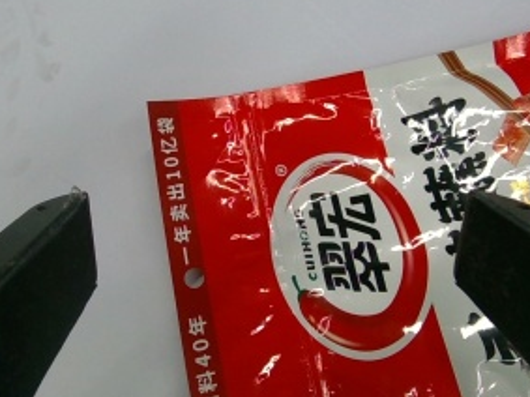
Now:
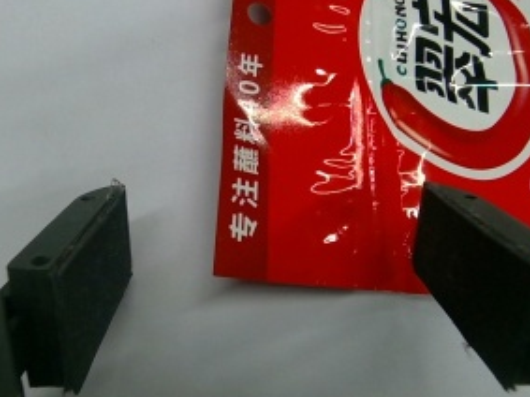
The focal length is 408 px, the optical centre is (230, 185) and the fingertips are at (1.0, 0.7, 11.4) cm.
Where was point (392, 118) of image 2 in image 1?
[311, 324]
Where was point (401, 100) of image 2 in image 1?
[315, 307]
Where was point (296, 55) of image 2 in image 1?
[229, 300]
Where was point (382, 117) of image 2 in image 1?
[302, 325]
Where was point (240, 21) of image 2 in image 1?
[181, 290]
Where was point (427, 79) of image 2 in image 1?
[334, 276]
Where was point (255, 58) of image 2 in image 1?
[200, 318]
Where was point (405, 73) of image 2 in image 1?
[316, 278]
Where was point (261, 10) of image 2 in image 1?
[194, 274]
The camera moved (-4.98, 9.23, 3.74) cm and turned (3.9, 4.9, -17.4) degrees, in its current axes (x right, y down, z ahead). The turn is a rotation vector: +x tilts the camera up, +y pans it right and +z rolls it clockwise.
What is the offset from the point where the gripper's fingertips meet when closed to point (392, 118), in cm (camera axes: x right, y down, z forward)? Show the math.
In image 1: (311, 324)
Lens distortion: small
With the camera's turn undone = (311, 324) rotated by (-3.9, -4.9, 17.4) degrees = (227, 367)
Parallax in y = 367 - 118 = 249 px
Pixels from centre = 367 - 185 = 182 px
Depth = (focal length × move down - pixels from centre × move ahead) / parallax = (408 × 9.23 - 182 × 3.74) / 249 = (3765.84 - 680.68) / 249 = 3085.16 / 249 = 12.4 cm
Right of the camera = (x - centre x) × depth / focal length = (392 - 230) × 12.4 / 408 = 4.9 cm
Down from the camera = (y - centre y) × depth / focal length = (118 - 185) × 12.4 / 408 = -2.0 cm
Offset = (right, down, depth) - fingertips = (4.9, -2.0, 12.4) - (1.0, 0.7, 11.4) = (3.9, -2.7, 1.0) cm
Would closing now pinch that exact spot? no
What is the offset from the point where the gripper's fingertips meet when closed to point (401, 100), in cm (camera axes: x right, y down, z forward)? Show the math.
In image 1: (315, 307)
Lens distortion: small
With the camera's turn undone = (315, 307) rotated by (-3.9, -4.9, 17.4) degrees = (236, 351)
Parallax in y = 351 - 100 = 251 px
Pixels from centre = 351 - 185 = 166 px
Depth = (focal length × move down - pixels from centre × move ahead) / parallax = (408 × 9.23 - 166 × 3.74) / 251 = (3765.84 - 620.84) / 251 = 3145 / 251 = 12.5 cm
Right of the camera = (x - centre x) × depth / focal length = (401 - 230) × 12.5 / 408 = 5.2 cm
Down from the camera = (y - centre y) × depth / focal length = (100 - 185) × 12.5 / 408 = -2.6 cm
Offset = (right, down, depth) - fingertips = (5.2, -2.6, 12.5) - (1.0, 0.7, 11.4) = (4.2, -3.3, 1.1) cm
Would closing now pinch that exact spot? no
